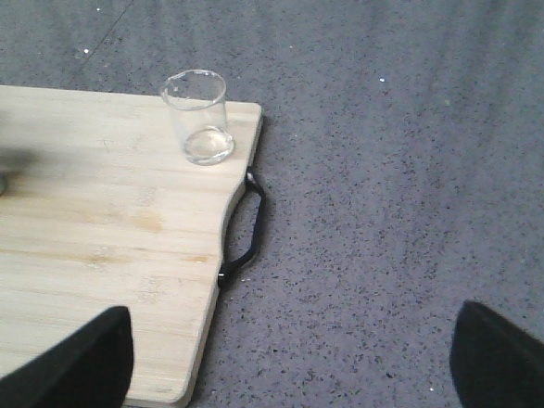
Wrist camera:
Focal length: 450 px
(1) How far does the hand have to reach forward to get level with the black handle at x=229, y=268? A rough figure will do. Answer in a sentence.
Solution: I'd say 18 centimeters.
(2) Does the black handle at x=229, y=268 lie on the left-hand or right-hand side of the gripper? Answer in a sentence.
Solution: Pretty sure it's left.
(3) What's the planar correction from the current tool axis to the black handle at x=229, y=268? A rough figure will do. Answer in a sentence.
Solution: Move 5 centimeters to the left and 8 centimeters down.
